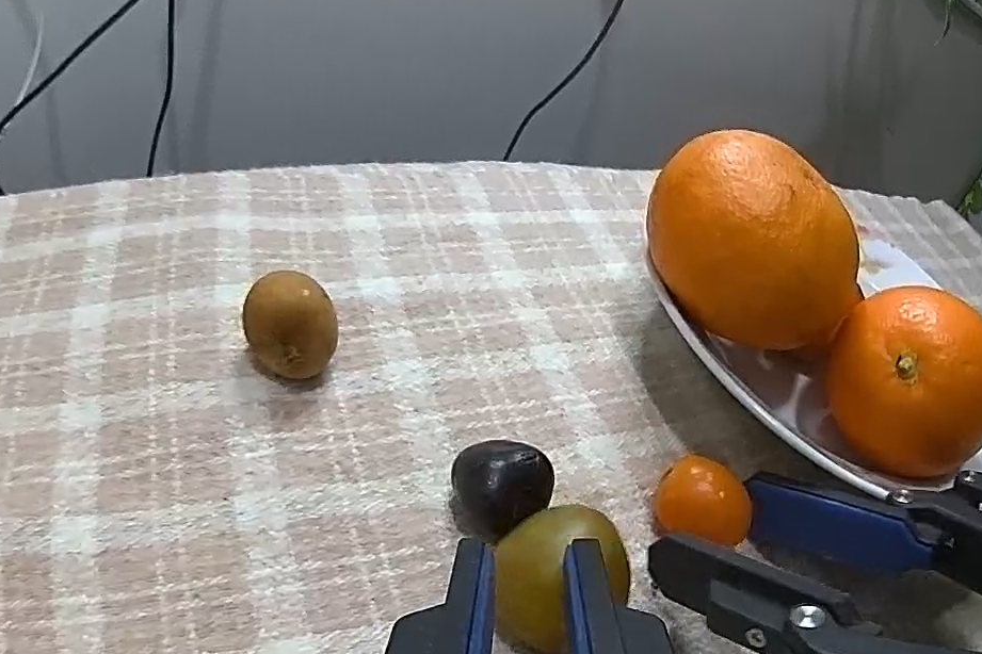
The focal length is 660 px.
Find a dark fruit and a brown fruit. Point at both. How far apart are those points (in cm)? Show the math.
Dark fruit: pixel (502, 474), depth ≈ 15.6 cm
Brown fruit: pixel (289, 325), depth ≈ 16.4 cm
Gap across the image ≈ 6.8 cm
Depth gap = 16.4 − 15.6 = 0.8 cm
Straight-line distance = √(gap across the image² + depth gap²) = √(6.8² + 0.8²) = 6.8 cm
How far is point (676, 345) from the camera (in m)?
0.24
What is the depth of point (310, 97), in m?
0.38
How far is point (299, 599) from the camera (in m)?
0.14
